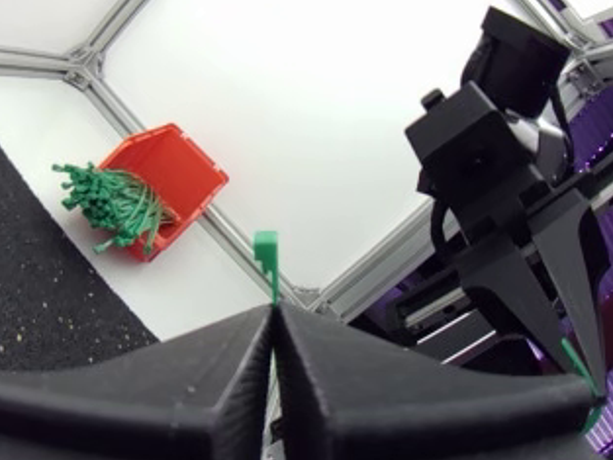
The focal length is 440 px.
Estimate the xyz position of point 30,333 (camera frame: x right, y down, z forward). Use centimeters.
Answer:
(-26.0, 10.5, 35.7)

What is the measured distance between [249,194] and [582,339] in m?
0.77

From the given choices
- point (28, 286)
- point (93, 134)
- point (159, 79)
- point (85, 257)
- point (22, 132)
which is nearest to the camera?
point (28, 286)

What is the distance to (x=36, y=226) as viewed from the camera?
18.02 inches

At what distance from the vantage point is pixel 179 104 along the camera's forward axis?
0.84 metres

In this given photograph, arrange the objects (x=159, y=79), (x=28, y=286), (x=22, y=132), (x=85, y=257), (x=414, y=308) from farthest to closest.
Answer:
(x=159, y=79) → (x=22, y=132) → (x=85, y=257) → (x=28, y=286) → (x=414, y=308)

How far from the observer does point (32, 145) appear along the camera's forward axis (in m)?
0.56

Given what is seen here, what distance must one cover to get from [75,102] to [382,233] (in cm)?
65.5

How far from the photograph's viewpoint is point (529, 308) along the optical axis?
16.3 cm

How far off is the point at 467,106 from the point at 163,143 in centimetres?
63.2

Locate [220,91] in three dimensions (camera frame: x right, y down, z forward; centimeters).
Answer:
(-16.6, -27.0, 82.2)

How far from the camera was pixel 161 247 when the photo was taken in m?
0.55

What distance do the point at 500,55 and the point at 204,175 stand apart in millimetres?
581

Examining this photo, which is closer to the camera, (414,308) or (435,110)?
(435,110)

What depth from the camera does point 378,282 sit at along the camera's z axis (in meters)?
0.83

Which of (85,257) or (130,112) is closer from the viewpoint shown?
(85,257)

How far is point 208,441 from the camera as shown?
3.8cm

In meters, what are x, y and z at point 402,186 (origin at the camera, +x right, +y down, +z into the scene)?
(0.182, -0.080, 0.825)

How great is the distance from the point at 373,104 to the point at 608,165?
649 mm

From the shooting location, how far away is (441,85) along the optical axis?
76.8 cm

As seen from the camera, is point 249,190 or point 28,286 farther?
point 249,190

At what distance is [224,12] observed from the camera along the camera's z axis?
30.72 inches

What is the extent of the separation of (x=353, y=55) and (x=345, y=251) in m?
0.38
